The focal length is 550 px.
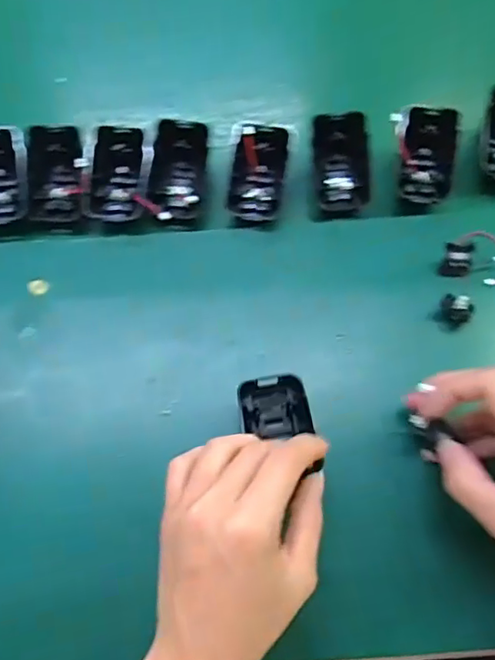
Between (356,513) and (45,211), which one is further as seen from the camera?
(45,211)

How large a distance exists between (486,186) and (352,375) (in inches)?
7.91

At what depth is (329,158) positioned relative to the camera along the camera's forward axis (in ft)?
1.440

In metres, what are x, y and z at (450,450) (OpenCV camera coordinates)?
(0.119, 0.071, 0.321)

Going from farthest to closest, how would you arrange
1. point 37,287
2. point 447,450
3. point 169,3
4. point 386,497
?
point 169,3
point 37,287
point 386,497
point 447,450

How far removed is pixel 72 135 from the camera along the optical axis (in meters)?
0.428

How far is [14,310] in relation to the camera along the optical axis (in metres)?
0.403

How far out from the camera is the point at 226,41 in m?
0.668

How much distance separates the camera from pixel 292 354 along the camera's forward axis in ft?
1.290

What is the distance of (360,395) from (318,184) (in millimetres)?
171

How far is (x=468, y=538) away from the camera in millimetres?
335

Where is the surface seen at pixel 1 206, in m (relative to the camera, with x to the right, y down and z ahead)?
(-0.188, -0.093, 0.429)

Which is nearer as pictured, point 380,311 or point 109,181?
point 380,311

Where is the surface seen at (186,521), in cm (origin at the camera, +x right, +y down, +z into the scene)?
(-3.0, 9.2, 25.9)

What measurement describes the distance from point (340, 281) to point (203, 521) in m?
0.221

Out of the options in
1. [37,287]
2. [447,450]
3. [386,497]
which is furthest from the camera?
[37,287]

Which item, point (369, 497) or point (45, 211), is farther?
point (45, 211)

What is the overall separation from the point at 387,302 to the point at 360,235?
65 mm

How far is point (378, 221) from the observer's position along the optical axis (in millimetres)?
441

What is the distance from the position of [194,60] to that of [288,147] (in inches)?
12.36

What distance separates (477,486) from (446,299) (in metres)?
0.148

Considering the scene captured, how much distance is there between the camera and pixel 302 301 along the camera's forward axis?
16.01 inches

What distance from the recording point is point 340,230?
0.439m
